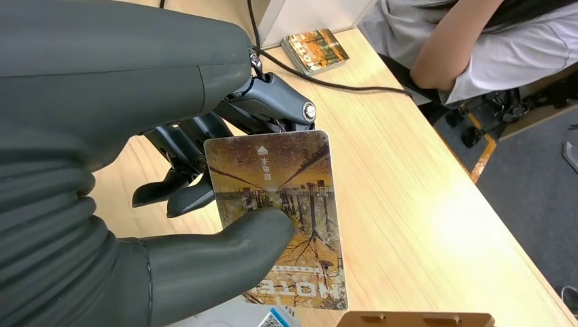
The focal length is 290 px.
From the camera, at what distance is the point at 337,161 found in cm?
32.8

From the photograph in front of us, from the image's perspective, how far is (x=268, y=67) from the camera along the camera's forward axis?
336 millimetres

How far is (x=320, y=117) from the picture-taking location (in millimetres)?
344

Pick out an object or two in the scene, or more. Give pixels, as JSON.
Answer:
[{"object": "hotel key card", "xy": [310, 221]}]
